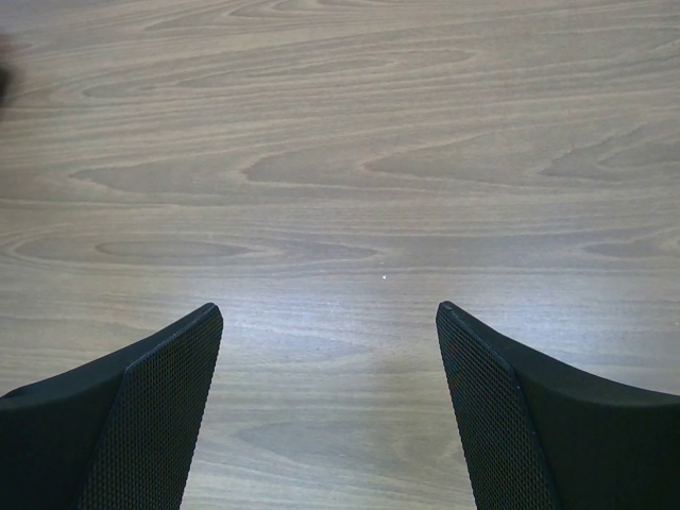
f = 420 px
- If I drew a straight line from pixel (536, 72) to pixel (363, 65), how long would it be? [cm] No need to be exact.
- ~14 cm
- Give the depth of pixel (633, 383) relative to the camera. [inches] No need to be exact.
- ~10 in
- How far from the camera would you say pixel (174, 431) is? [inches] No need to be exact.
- ~4 in
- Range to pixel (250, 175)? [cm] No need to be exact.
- ~36 cm
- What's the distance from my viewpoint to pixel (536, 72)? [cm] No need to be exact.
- ~32 cm
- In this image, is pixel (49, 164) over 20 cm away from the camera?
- Yes
